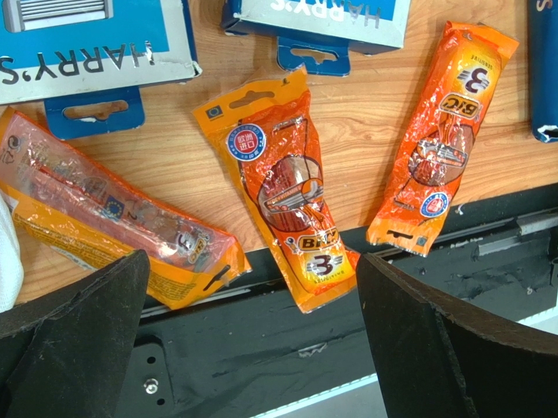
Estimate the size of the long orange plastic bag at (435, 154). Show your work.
Actual size ≈ 18.2 cm
Edges: (400, 247), (485, 26)
Size in pixels = √((485 − 400)² + (247 − 26)²) = 237 px
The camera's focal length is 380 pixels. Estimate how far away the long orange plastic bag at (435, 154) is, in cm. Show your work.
Distance from the camera = focal length × actual size / size in pixels = 380 × 18.2 / 237 = 29.2 cm
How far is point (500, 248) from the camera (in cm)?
38.2
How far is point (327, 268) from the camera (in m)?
0.278
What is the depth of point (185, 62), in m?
0.203
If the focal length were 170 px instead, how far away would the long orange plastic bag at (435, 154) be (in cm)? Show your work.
Distance from the camera = focal length × actual size / size in pixels = 170 × 18.2 / 237 = 13.1 cm
